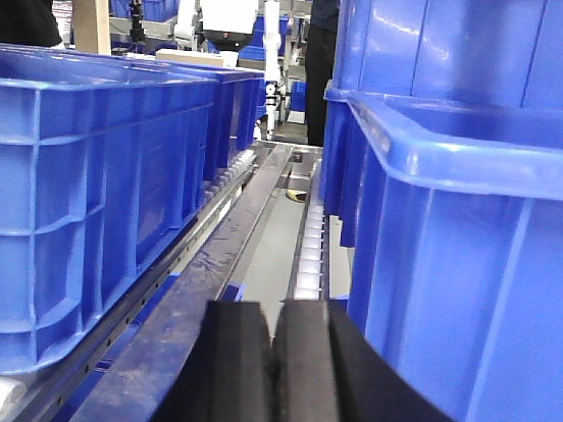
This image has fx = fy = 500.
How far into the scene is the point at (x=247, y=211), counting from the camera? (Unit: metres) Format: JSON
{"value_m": 0.573}
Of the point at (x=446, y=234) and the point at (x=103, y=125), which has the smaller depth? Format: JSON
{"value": "point at (x=446, y=234)"}
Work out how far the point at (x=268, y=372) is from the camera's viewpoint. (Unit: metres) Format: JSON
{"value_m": 0.087}
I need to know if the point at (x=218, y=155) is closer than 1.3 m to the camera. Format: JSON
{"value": true}
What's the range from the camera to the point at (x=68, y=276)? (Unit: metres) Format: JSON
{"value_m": 0.305}
